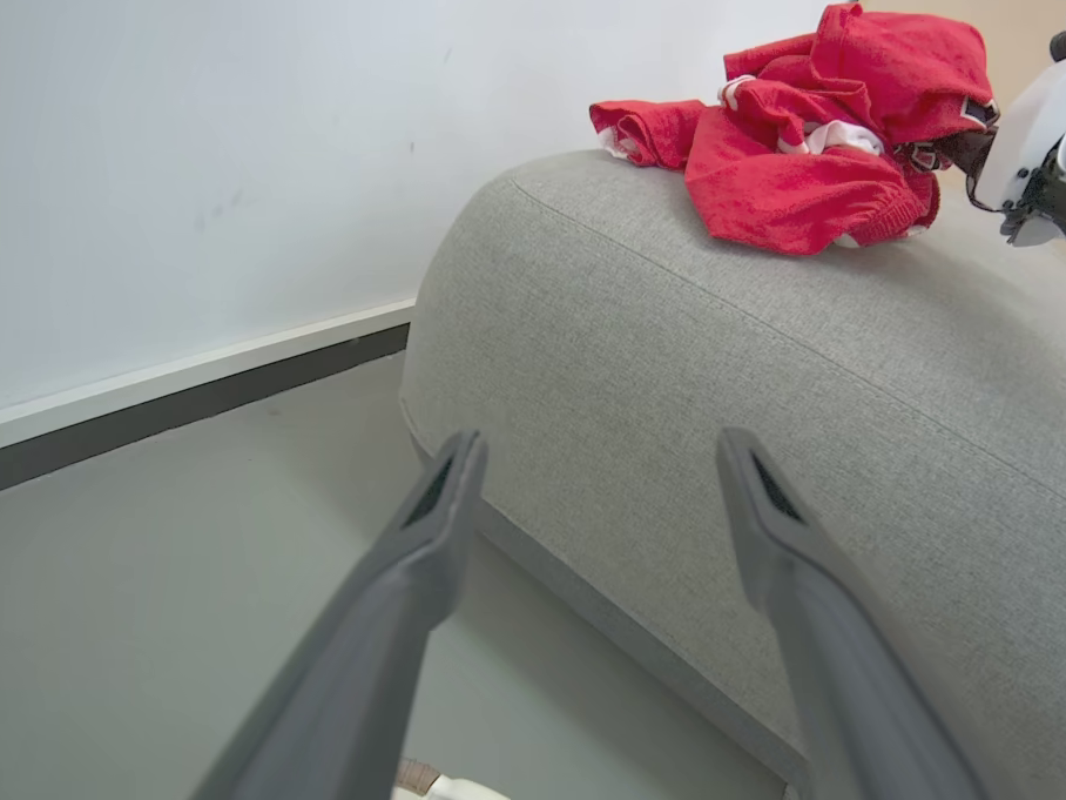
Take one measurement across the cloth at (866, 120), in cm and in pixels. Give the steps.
True size ≈ 20.5 cm
Edge pixels: (690, 194), (985, 71)
Size in the image = √((985 − 690)² + (194 − 71)²) = 320 px
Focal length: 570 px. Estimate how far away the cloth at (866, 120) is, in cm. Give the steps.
Depth = focal length × true size / size in the image = 570 × 20.5 / 320 = 36.5 cm
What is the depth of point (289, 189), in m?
0.51
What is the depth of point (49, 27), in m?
0.32
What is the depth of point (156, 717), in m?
0.35
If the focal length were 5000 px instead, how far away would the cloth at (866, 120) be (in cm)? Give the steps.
Depth = focal length × true size / size in the image = 5000 × 20.5 / 320 = 320.3 cm
